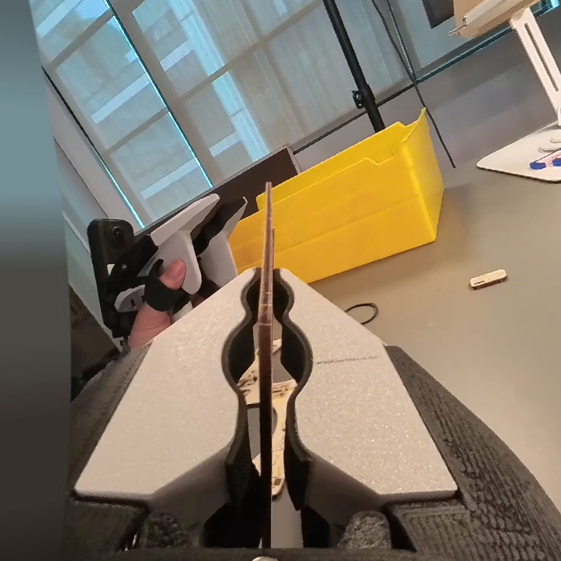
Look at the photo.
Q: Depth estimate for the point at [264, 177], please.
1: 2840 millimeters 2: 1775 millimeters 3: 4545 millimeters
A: 1: 2840 millimeters
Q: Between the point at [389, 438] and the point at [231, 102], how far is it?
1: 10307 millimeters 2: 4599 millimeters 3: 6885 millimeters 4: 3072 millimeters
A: 4: 3072 millimeters
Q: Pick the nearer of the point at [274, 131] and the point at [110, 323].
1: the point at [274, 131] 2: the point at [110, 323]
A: 2: the point at [110, 323]
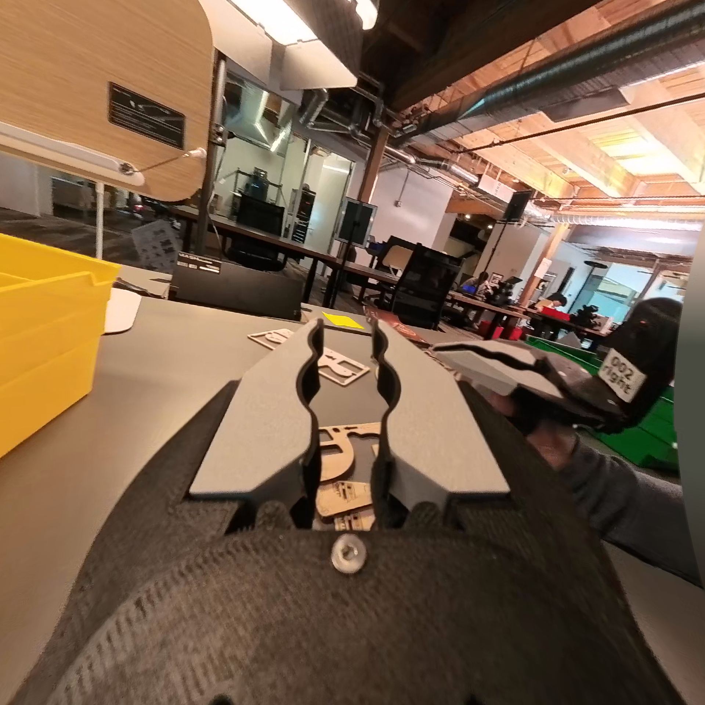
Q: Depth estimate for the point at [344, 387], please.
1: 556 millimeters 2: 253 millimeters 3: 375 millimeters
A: 3: 375 millimeters
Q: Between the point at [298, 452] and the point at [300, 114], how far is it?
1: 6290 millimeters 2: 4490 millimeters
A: 1: 6290 millimeters
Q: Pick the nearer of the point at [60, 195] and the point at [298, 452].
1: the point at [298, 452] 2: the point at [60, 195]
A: 1: the point at [298, 452]
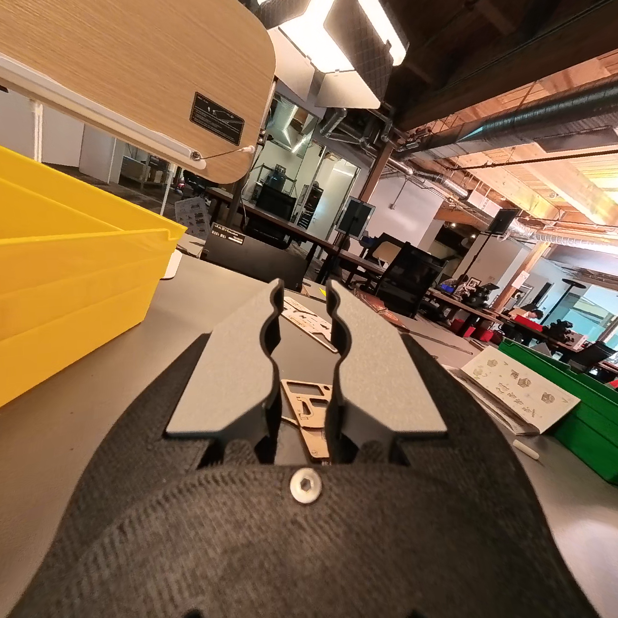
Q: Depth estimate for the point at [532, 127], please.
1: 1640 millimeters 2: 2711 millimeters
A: 2: 2711 millimeters
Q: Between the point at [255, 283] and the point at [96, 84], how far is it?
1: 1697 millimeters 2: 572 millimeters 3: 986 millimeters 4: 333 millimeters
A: 4: 333 millimeters
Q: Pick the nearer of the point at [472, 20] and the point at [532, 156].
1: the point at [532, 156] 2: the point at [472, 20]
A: 2: the point at [472, 20]
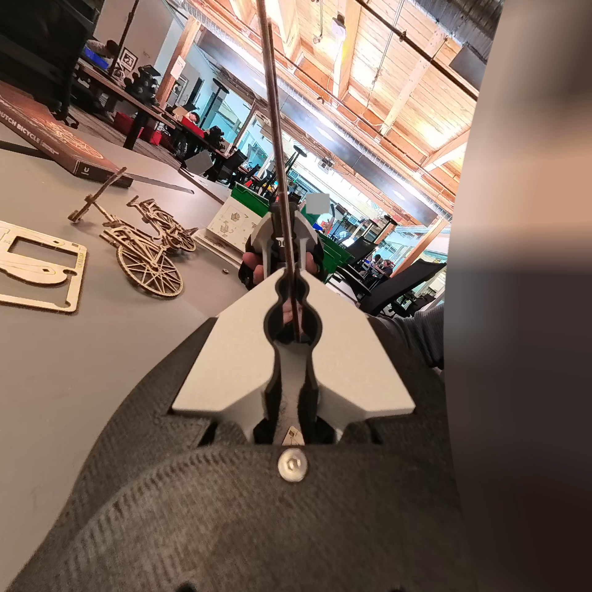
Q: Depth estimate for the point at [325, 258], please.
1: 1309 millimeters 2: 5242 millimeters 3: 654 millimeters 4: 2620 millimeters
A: 3: 654 millimeters
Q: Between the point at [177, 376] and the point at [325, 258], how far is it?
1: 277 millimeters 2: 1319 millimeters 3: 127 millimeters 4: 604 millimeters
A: 4: 604 millimeters
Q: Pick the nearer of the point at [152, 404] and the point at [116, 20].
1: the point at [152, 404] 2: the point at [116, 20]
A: 1: the point at [152, 404]
